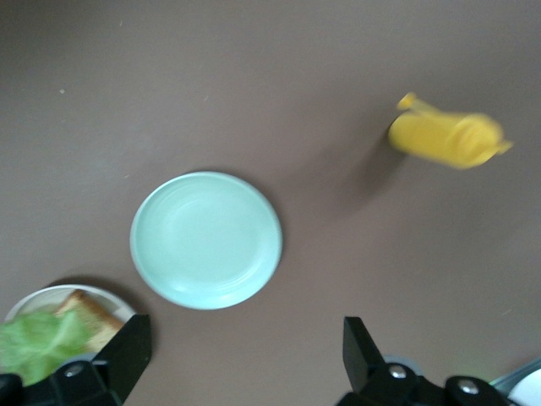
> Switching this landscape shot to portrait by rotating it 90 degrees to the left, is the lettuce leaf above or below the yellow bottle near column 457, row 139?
below
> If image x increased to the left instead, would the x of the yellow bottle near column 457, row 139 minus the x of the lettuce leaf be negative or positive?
negative
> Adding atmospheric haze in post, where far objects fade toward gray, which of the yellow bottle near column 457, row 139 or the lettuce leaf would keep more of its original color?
the yellow bottle
